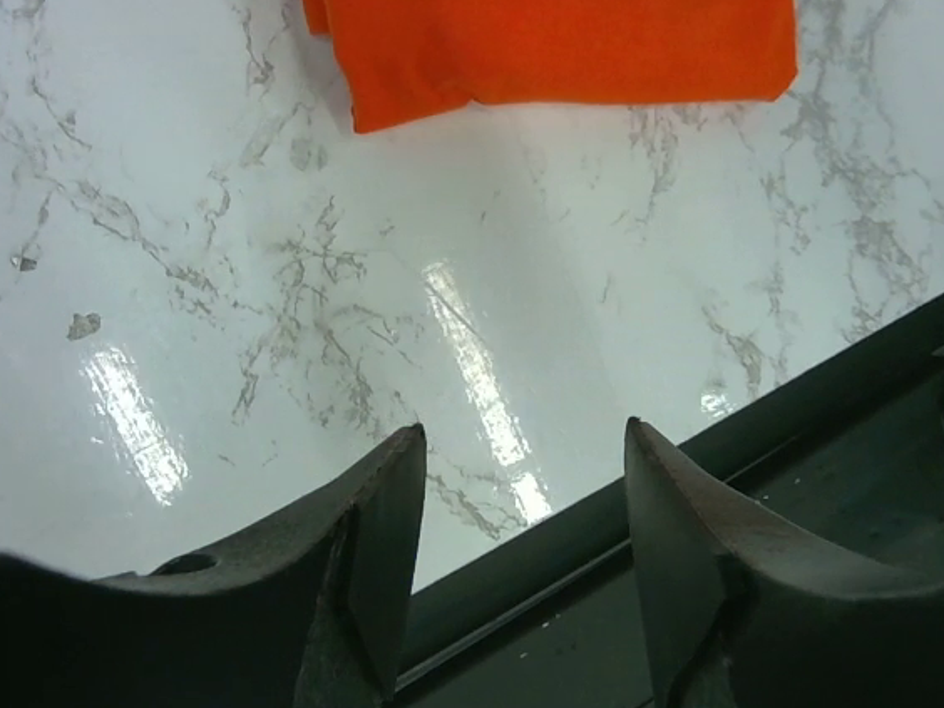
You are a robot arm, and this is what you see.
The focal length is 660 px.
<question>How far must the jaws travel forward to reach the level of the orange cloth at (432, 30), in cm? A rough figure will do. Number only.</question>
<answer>14</answer>
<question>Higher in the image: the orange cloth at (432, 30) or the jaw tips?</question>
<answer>the orange cloth at (432, 30)</answer>
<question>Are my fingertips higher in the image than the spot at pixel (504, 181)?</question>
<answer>no</answer>
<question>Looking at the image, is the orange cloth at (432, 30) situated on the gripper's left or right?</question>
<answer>left</answer>
